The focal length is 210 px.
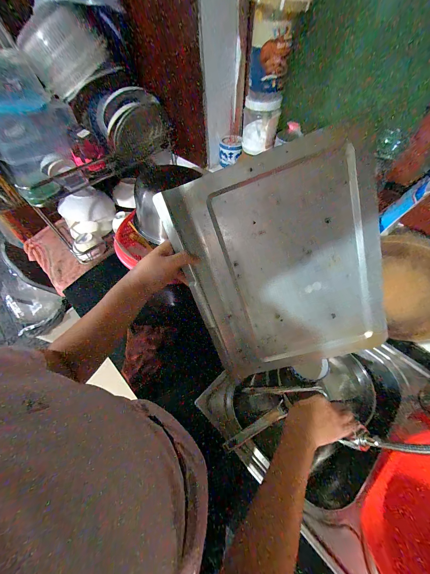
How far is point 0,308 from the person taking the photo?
102.5 cm

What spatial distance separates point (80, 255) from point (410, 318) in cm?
100.0

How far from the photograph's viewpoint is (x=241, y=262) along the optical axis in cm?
38.2

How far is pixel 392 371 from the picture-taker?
1.827 ft

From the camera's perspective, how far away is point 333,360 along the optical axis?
63.3 centimetres

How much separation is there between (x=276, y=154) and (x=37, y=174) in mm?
732

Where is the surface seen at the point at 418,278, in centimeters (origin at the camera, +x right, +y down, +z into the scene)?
(41.3, -1.7, 43.3)

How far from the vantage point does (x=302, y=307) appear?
1.339ft

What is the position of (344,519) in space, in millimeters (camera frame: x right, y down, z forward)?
(248, 444, 407)

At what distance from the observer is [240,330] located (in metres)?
0.433

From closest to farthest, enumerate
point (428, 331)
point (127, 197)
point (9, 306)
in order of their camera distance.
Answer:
point (428, 331) → point (127, 197) → point (9, 306)

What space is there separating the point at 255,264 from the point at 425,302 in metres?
0.381

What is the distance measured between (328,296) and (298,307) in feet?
0.187

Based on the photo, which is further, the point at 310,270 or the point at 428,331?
the point at 428,331

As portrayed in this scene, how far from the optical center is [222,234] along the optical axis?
1.197 feet

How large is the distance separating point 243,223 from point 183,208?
10.1 cm

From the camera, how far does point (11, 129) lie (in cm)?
56.8

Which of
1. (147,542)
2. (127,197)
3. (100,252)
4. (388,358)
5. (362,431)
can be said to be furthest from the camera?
(127,197)

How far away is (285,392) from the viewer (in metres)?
0.571

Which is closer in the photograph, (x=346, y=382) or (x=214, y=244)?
(x=214, y=244)

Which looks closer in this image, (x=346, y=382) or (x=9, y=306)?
(x=346, y=382)

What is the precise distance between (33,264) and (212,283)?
0.947 m

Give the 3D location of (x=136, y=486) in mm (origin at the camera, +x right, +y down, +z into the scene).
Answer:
(-127, 322, 344)
